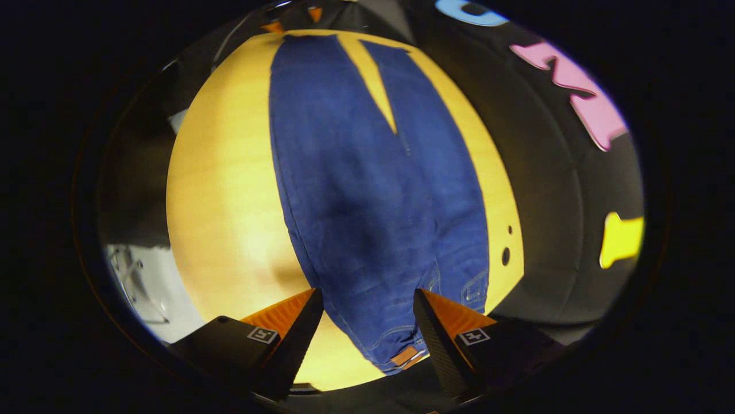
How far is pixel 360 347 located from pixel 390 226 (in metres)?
0.218

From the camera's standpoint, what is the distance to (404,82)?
338 millimetres

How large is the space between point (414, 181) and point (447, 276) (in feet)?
0.630

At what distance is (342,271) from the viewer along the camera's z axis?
0.210 meters

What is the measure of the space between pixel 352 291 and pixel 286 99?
0.333 meters

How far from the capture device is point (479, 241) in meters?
0.326

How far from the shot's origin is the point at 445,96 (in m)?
0.417

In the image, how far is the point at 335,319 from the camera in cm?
19.9

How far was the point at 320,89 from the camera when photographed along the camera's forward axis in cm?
24.1

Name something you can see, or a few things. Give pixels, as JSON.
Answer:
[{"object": "waist", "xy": [405, 355]}]

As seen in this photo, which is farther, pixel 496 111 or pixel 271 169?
pixel 496 111

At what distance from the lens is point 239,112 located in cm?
19.0

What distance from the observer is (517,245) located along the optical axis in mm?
435

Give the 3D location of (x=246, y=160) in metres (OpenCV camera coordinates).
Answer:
(-0.159, -0.075, 0.191)

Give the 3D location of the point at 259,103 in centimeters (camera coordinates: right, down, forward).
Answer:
(-17.3, -19.5, 20.5)

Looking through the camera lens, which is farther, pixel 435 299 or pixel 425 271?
pixel 425 271

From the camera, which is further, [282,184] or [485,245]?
[485,245]

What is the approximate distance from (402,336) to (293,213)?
0.880ft
